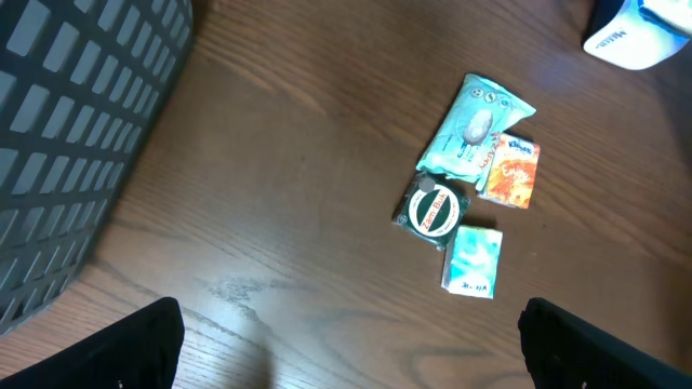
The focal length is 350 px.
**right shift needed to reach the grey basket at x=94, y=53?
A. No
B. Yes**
A. No

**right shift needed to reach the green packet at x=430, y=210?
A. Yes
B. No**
A. Yes

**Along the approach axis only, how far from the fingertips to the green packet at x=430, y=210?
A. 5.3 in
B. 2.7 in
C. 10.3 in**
C. 10.3 in

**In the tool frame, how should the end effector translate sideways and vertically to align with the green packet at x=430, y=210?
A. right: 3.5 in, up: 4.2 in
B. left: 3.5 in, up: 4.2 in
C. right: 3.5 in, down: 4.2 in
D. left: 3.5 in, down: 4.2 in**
C. right: 3.5 in, down: 4.2 in

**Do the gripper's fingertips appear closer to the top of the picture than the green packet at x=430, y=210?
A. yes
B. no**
B. no

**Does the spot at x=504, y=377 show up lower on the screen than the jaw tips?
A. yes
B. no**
A. yes

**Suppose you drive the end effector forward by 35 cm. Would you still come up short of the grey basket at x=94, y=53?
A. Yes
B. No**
B. No

